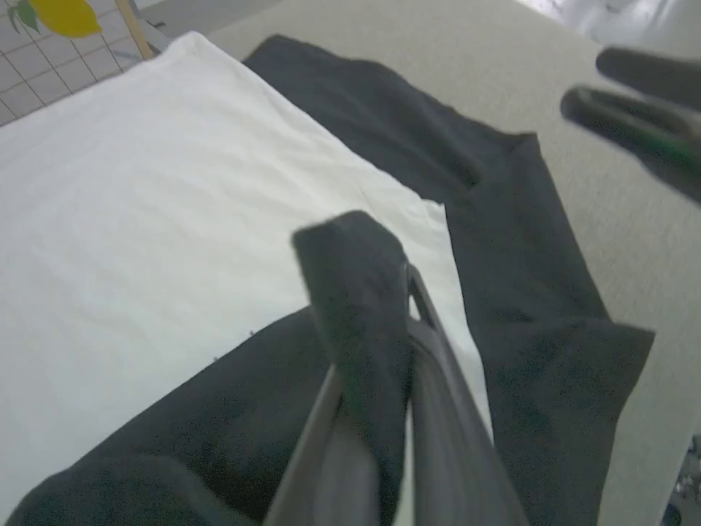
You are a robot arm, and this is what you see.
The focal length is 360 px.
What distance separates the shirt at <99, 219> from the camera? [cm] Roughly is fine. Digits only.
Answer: 22
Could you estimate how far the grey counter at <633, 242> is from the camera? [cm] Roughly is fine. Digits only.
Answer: 24
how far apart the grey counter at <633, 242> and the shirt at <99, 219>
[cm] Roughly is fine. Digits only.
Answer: 35
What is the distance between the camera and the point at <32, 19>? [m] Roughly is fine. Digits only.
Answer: 0.59
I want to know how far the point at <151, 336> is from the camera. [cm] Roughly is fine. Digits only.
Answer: 19
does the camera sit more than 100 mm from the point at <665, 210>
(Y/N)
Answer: Y
